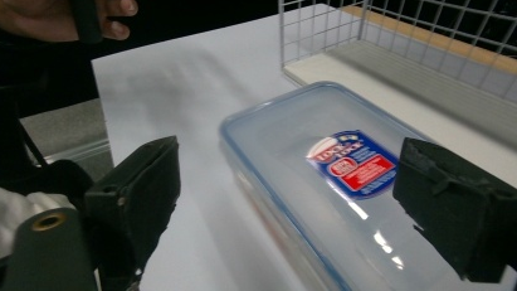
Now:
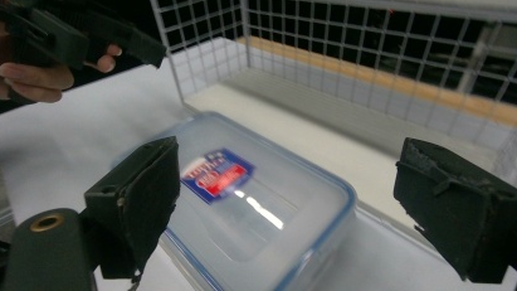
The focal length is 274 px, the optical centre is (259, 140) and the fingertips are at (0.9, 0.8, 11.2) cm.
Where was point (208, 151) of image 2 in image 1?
[338, 131]
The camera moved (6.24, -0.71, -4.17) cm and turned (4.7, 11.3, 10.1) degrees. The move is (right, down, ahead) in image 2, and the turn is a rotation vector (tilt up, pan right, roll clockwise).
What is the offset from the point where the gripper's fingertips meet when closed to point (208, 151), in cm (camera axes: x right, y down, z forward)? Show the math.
Same point in image 1: (338, 131)
Lens distortion: small
Corrected for the turn = (338, 131) rotated by (-4.7, -11.3, -10.1) degrees = (281, 145)
Parallax in x = 281 - 208 = 73 px
Pixels from centre = 281 - 259 = 22 px
Depth = (focal length · move right - pixels from centre · move ahead) / parallax = (274 · 6.24 - 22 · (-4.17)) / 73 = (1709.76 - (-91.74)) / 73 = 1801.5 / 73 = 24.7 cm
Right of the camera = (x - centre x) · depth / focal length = (208 - 259) · 24.7 / 274 = -4.6 cm
Down from the camera = (y - centre y) · depth / focal length = (151 - 140) · 24.7 / 274 = 1.0 cm
From the fingertips = (right, down, depth) - fingertips = (-4.6, 1.0, 24.7) - (0.9, 0.8, 11.2) = (-5.5, 0.2, 13.5) cm
Between the fingers? no
